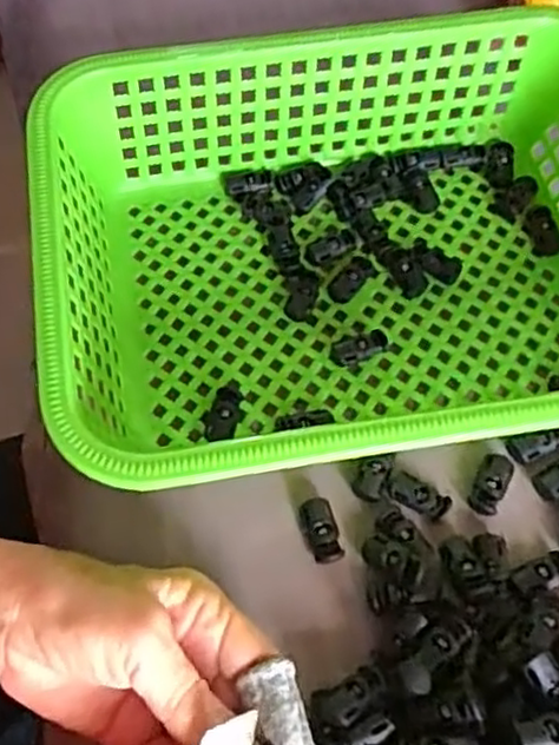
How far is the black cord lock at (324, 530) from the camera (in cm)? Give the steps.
Edges: (308, 498), (332, 562)
Physical span ≈ 3.0 cm
Span in the image = √((332 - 308)² + (562 - 498)²) = 68 px
Focal length ≈ 770 px
Depth = focal length · physical span / span in the image = 770 · 3.0 / 68 = 34.0 cm
